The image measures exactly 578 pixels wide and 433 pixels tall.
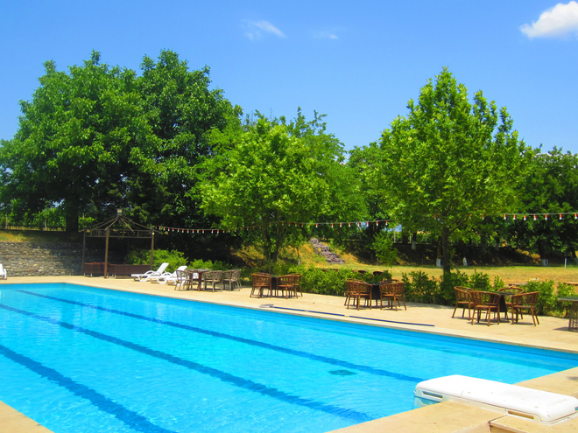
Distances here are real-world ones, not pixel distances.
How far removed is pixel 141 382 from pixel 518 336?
7.08m

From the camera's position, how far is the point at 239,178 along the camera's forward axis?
63.7 ft

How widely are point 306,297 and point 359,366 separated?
813cm

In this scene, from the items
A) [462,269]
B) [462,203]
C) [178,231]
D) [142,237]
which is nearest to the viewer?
[462,203]

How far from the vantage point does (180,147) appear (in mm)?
28285

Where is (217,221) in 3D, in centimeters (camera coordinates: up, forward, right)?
(-32, 2803, -432)

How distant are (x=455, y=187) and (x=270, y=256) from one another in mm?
10790

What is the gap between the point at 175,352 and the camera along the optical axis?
29.5 feet

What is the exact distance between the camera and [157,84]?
2914 centimetres

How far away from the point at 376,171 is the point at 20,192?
21107 mm

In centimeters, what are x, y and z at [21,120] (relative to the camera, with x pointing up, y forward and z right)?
(563, 2687, -1564)

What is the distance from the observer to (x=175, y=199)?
88.5 ft

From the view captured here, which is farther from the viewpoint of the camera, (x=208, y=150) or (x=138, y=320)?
(x=208, y=150)

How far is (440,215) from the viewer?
15011 mm

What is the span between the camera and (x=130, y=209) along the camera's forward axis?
27293 mm

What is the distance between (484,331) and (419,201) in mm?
5499

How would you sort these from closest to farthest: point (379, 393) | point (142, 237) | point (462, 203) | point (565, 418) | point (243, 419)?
point (565, 418), point (243, 419), point (379, 393), point (462, 203), point (142, 237)

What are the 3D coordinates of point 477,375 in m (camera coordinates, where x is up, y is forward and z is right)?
(-2.57, 7.59, 3.04)

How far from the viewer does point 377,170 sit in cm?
1614

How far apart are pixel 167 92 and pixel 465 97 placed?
18870mm

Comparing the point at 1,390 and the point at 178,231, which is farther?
the point at 178,231

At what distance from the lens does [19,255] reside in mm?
23709

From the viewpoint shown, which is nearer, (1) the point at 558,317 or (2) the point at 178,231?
(1) the point at 558,317
